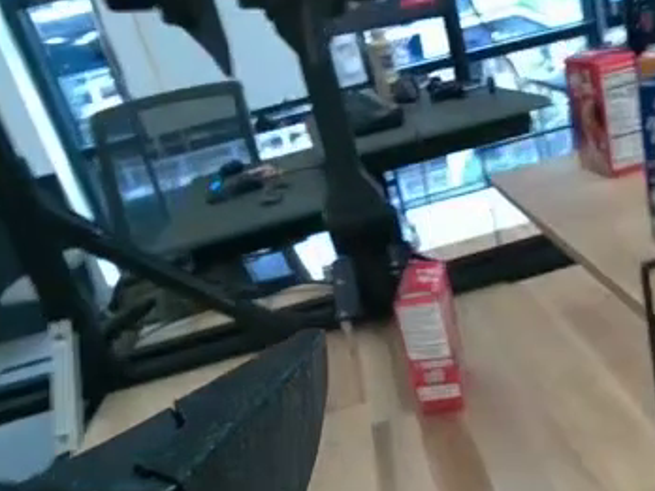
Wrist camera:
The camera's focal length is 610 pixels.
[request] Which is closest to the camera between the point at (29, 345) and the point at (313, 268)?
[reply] the point at (313, 268)
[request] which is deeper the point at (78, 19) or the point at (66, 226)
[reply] The point at (78, 19) is the more distant one.
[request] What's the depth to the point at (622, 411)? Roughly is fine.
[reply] Depth: 0.49 m.
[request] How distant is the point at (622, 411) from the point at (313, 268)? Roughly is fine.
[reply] About 0.60 m.
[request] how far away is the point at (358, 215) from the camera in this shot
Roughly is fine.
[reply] Approximately 0.74 m.
